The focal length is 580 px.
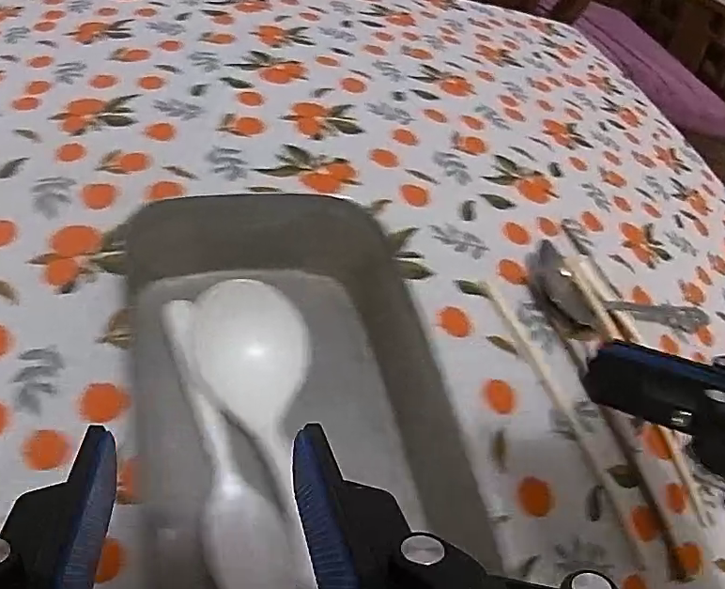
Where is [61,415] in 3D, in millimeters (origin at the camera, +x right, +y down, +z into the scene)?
(-128, 54, 221)

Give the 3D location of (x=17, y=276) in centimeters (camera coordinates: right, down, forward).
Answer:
(-17.4, -1.0, 25.7)

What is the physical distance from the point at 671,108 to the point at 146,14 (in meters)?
0.994

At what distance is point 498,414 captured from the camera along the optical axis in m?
0.290

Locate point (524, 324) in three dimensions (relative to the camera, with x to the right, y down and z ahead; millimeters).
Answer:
(98, 17, 336)

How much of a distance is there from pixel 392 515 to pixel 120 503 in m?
0.158

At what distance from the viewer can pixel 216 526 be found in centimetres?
20.7

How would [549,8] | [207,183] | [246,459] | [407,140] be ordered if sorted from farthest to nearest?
[549,8]
[407,140]
[207,183]
[246,459]

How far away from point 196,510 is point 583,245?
323 mm

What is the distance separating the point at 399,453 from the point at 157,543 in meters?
0.114

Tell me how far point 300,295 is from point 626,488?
0.691 ft

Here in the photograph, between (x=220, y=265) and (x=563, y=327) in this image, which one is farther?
(x=563, y=327)

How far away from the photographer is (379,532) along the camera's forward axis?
0.090 metres

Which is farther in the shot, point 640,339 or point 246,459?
point 640,339

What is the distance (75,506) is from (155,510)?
13.7cm

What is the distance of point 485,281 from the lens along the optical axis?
35.0cm

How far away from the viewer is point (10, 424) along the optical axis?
0.688ft

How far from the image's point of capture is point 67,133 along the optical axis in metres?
0.335

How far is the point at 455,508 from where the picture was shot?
0.720 ft

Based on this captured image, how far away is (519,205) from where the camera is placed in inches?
16.27

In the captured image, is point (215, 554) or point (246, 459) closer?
point (215, 554)

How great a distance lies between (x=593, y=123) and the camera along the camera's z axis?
21.94 inches

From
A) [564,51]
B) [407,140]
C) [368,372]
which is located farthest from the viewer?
[564,51]
